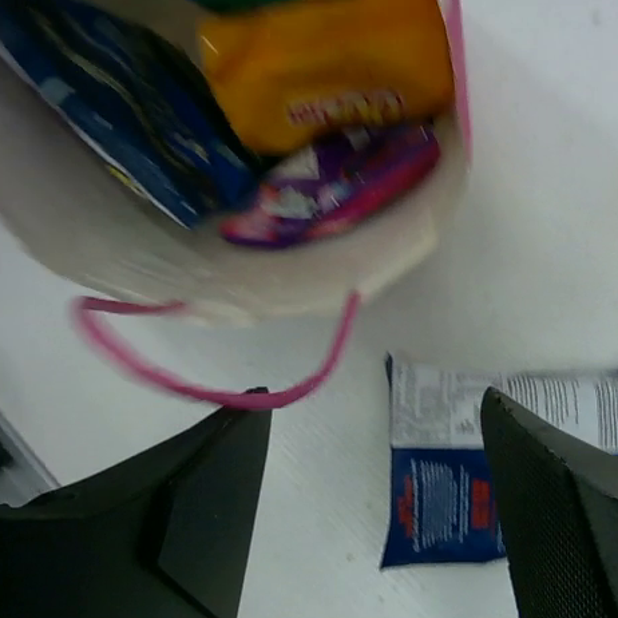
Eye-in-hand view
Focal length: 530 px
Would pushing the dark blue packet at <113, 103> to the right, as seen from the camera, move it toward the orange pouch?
yes
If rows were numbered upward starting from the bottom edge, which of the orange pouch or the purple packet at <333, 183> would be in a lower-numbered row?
the purple packet
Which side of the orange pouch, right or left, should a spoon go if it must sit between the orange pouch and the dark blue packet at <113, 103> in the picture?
left
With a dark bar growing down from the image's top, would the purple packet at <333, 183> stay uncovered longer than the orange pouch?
yes
